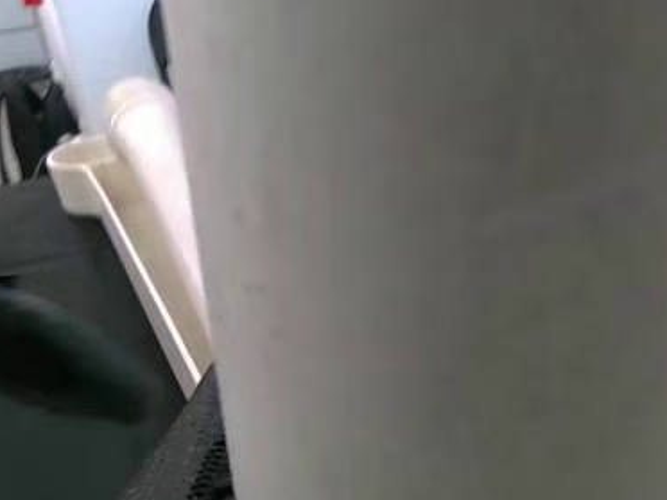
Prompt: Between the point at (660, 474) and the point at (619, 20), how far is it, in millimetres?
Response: about 35 mm

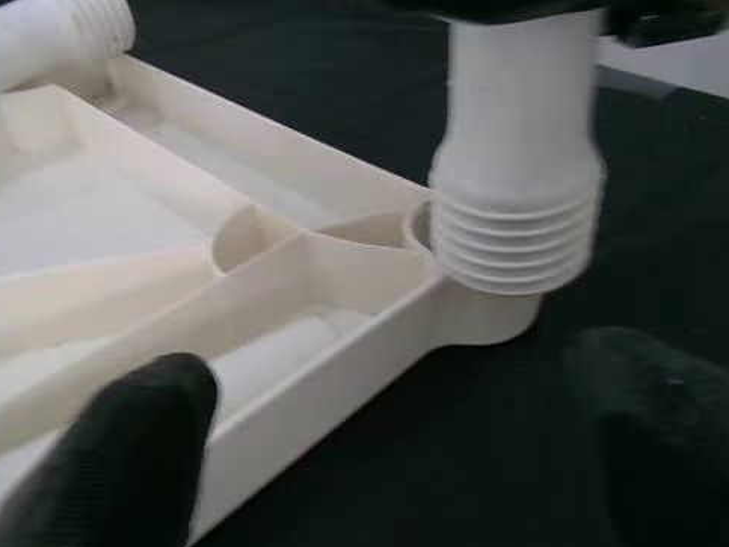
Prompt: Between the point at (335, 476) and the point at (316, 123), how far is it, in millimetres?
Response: about 241 mm

